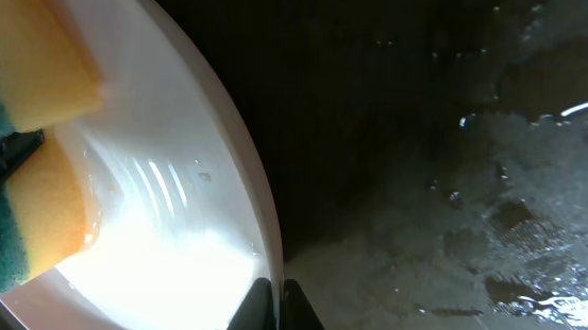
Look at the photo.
does the camera sit more than 1 inch from the surface at (x=569, y=146)
A) No
B) Yes
B) Yes
How far off is the surface at (x=116, y=284) from whoever took this picture?
A) 6 inches
B) 1 inch
C) 3 inches
A) 6 inches
Is the surface at (x=435, y=17) nearer to the camera than the surface at (x=95, y=190), or the other way round?
A) the surface at (x=435, y=17)
B) the surface at (x=95, y=190)
A) the surface at (x=435, y=17)
If you measured straight from the surface at (x=116, y=284) to the surface at (x=575, y=123) with a ruler, what would you get?
A) 14 inches
B) 7 inches
C) 27 inches
B) 7 inches
